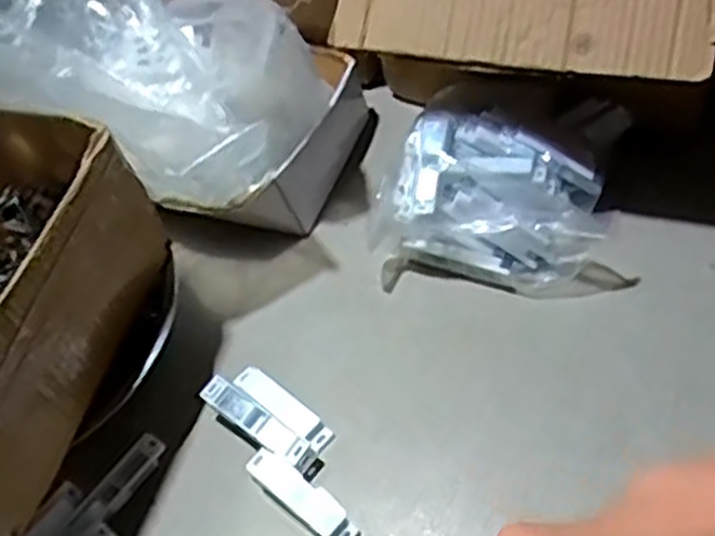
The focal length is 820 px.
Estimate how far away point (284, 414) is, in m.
0.61
